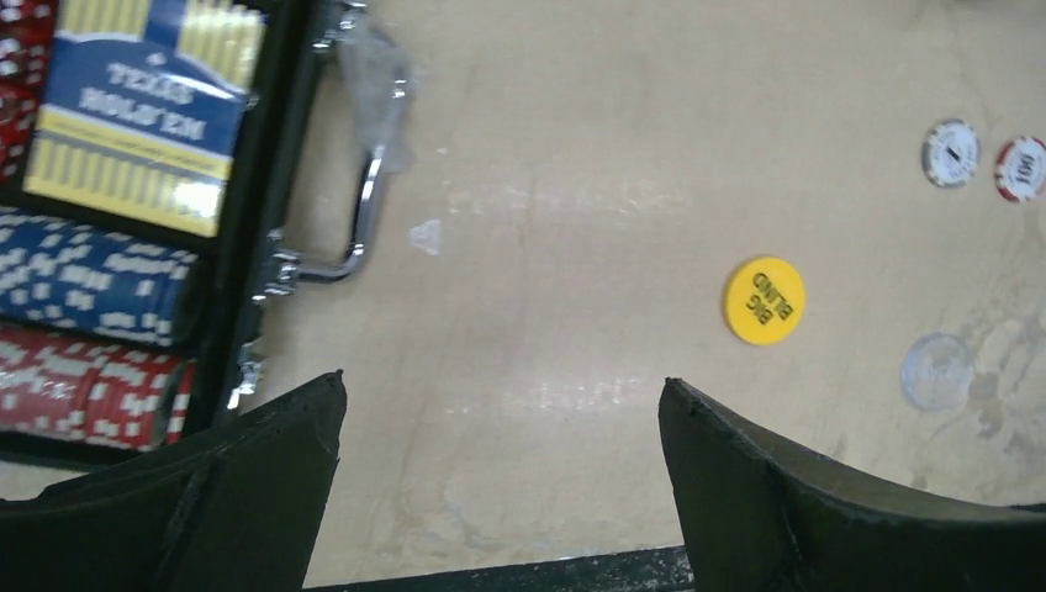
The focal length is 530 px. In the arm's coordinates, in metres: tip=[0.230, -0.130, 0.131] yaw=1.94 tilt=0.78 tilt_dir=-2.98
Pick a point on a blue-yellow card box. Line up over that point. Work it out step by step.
Blue-yellow card box: pixel (142, 104)
Going straight down, the gripper lands at: (464, 327)
Gap right in the image ~ -0.126 m
Gap up in the image ~ 0.093 m
Image right, in the arm's axes = (cos(yaw), sin(yaw)) = (cos(1.94), sin(1.94)) = (-0.361, 0.933)
Image up, in the arm's axes = (-sin(yaw), cos(yaw)) = (-0.933, -0.361)
Move = gap right * image right + gap up * image up = -0.126 * (-0.361, 0.933) + 0.093 * (-0.933, -0.361) = (-0.041, -0.151) m
Target = tip + move = (0.230, -0.130) + (-0.041, -0.151) = (0.189, -0.281) m
Distance to move = sqrt((-0.041)**2 + (-0.151)**2) = 0.156 m
Already lined up (within 0.02 m)? 0.156 >= 0.02, so no
